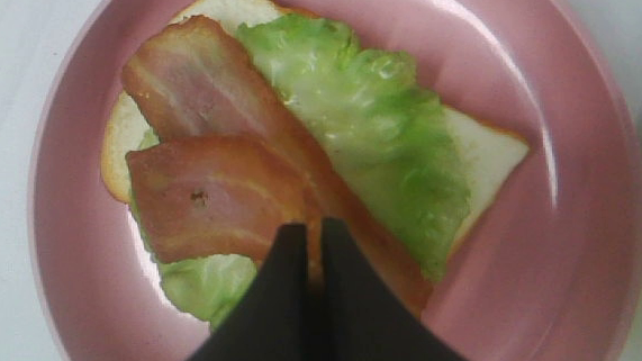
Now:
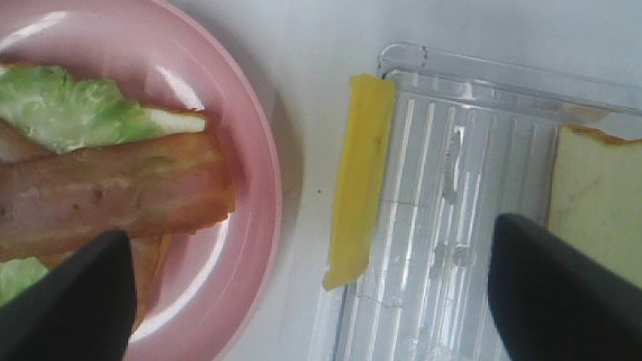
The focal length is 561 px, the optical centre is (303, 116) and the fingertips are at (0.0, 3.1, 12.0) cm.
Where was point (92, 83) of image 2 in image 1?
[384, 56]
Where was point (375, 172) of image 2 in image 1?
out of view
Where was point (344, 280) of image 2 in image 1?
out of view
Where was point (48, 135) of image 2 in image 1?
[310, 109]
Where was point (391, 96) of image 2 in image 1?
out of view
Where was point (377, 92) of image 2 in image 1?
out of view
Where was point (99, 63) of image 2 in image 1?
[388, 34]
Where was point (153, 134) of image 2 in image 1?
[447, 146]
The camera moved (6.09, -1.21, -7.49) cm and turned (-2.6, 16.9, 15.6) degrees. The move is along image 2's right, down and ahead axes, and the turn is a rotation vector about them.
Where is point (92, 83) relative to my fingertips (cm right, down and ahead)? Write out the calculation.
In image 1: (384, 56)
Lens distortion: small
Without the rotation = (384, 56) rotated by (2.6, -16.9, -15.6) degrees = (196, 33)
Parallax in x = 196 - 92 = 104 px
Pixels from centre = 196 - 303 = -107 px
Depth = (focal length × move right - pixels from centre × move ahead) / parallax = (561 × 6.09 - (-107) × (-7.49)) / 104 = (3416.49 - 801.43) / 104 = 2615.06 / 104 = 25.1 cm
Right of the camera = (x - centre x) × depth / focal length = (92 - 303) × 25.1 / 561 = -9.4 cm
Down from the camera = (y - centre y) × depth / focal length = (83 - 116) × 25.1 / 561 = -1.5 cm
Offset = (right, down, depth) - fingertips = (-9.4, -1.5, 25.1) - (0.0, 3.1, 12.0) = (-9.4, -4.6, 13.1) cm
Is that point where the fingertips would close? no
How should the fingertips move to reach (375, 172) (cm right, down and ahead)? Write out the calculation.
In image 1: out of view, so can't triangulate
Depth by eye ≈ 24.6 cm
Right of the camera = (x - centre x) × depth / focal length = (375 - 303) × 24.6 / 561 = 3.2 cm
Down from the camera = (y - centre y) × depth / focal length = (172 - 116) × 24.6 / 561 = 2.5 cm
Offset = (right, down, depth) - fingertips = (3.2, 2.5, 24.6) - (0.0, 3.1, 12.0) = (3.2, -0.6, 12.6) cm
Is that point where the fingertips would close? no
